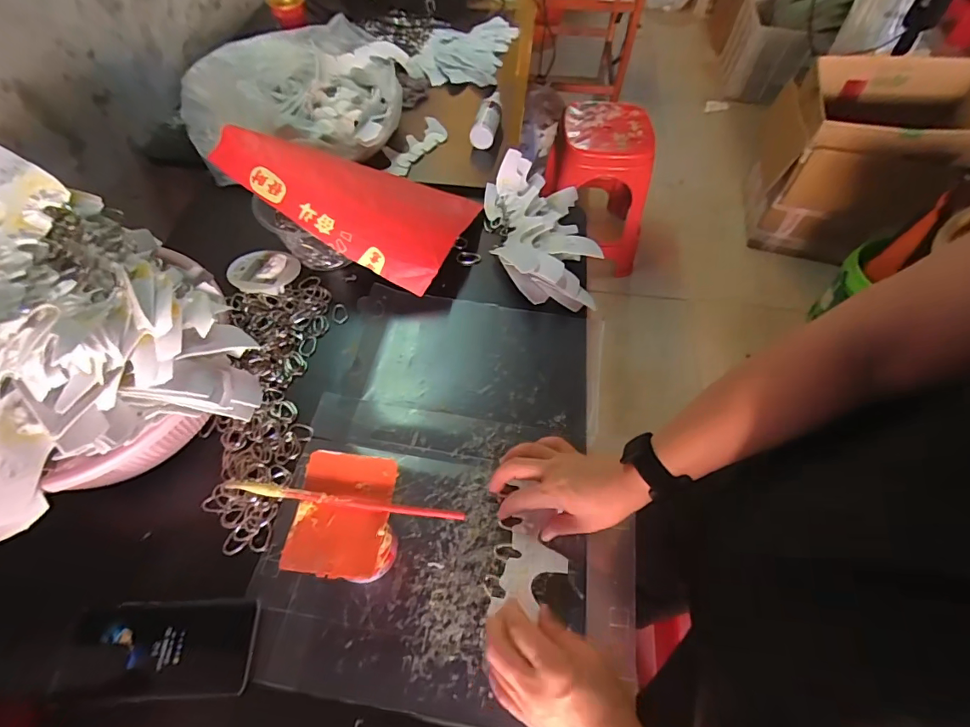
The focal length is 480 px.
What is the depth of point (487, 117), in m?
0.78
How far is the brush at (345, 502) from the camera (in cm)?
40.8
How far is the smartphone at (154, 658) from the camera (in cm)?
40.9
